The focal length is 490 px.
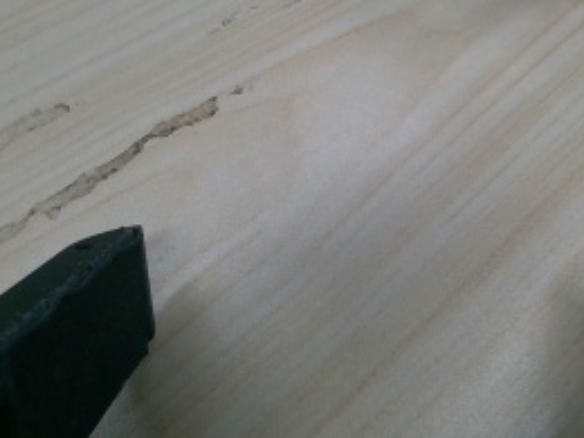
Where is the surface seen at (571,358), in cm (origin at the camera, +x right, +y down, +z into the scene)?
(5.7, 2.9, 9.4)

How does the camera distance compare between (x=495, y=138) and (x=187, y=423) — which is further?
(x=495, y=138)

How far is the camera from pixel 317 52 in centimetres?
13.2

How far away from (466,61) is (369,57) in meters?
0.026

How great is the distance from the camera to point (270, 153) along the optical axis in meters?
0.120

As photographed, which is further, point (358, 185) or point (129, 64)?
point (129, 64)

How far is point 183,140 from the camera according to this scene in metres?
0.123

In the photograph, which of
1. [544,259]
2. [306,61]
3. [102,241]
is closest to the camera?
[102,241]

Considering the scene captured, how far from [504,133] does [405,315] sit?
5.3cm

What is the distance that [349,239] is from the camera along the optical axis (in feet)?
0.357

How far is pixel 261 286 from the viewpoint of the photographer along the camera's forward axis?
106 mm

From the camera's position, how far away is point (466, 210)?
0.109m

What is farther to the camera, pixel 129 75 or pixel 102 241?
pixel 129 75

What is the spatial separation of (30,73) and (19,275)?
2.29 inches

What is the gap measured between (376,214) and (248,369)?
4.3cm

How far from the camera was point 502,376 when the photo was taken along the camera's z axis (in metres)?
0.094

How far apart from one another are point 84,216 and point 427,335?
8.1 centimetres

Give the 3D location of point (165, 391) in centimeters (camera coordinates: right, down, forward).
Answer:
(-2.5, 3.4, 9.9)

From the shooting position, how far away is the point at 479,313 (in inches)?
3.92

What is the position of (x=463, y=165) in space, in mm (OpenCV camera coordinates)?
(42, -13, 114)

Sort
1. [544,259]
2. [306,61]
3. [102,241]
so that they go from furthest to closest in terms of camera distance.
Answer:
[306,61]
[544,259]
[102,241]

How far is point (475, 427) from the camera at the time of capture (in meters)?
0.091
